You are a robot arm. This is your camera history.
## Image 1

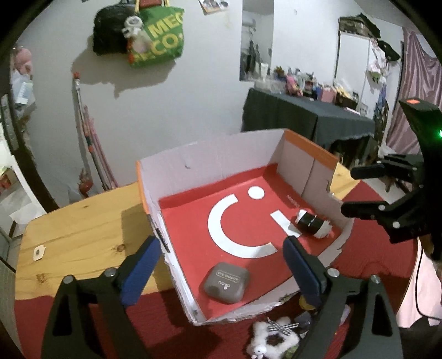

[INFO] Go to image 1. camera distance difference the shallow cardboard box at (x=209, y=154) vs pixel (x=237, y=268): 7.8 centimeters.
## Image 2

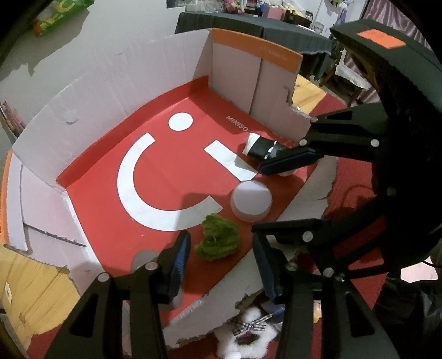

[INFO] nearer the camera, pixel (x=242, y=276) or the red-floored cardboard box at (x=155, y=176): Pixel (x=242, y=276).
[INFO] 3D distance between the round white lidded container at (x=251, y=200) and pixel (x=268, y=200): 1.5 centimeters.
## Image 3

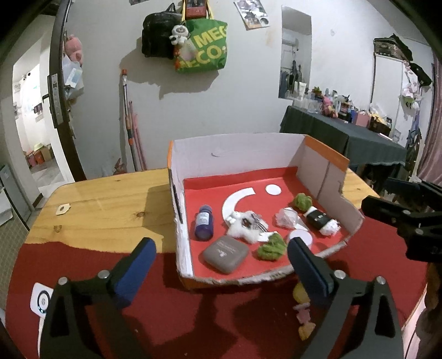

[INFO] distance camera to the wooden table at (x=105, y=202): 31.2 centimeters.
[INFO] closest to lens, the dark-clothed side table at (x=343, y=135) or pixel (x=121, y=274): Pixel (x=121, y=274).
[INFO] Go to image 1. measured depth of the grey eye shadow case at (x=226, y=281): 17.7 centimeters.
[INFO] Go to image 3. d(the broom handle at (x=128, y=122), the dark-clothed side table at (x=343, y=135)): 131.6 centimeters.
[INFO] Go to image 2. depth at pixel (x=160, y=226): 15.1 centimeters.
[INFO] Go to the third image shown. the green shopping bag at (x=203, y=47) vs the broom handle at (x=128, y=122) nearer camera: The green shopping bag.
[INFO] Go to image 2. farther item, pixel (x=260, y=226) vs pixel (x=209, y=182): Pixel (x=209, y=182).
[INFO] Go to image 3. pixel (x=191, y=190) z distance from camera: 33.0 centimeters.
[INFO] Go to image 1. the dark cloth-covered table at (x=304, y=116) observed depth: 79.4 centimeters.
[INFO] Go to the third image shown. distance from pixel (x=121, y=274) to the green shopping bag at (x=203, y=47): 107.8 centimeters.
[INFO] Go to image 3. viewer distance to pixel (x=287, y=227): 25.3 centimeters.
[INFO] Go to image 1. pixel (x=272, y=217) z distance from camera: 28.1 centimeters.
